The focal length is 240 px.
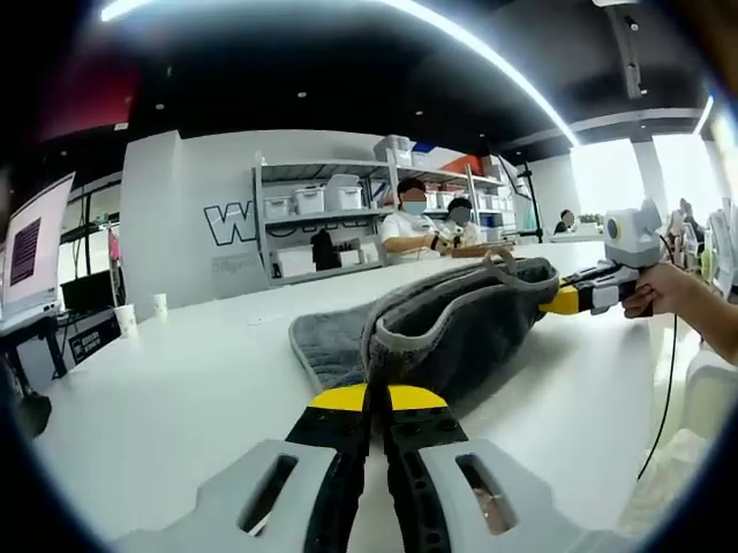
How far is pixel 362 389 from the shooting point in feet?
0.327

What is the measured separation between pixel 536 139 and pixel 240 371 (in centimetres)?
556.3

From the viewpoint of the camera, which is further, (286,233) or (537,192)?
(537,192)

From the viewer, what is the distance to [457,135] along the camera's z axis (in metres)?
3.555

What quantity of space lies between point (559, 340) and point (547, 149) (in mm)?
5837

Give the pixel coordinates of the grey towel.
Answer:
[445, 323]

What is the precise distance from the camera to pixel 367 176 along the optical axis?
121.85 inches

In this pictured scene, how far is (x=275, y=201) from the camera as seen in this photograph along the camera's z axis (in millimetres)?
2164

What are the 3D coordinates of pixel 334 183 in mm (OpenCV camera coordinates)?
(-396, -935, 2335)

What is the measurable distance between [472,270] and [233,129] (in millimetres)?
3213

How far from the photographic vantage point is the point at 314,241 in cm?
266.4

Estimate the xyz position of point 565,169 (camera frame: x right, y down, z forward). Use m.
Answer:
(4.108, -2.291, 3.706)

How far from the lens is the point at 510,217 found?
4.315 metres

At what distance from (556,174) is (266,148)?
549.1 centimetres

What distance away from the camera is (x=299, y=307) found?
58.9 cm

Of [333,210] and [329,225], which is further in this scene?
[329,225]

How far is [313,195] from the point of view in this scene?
2175mm

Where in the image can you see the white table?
[173, 403]

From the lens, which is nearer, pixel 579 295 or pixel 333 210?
pixel 579 295
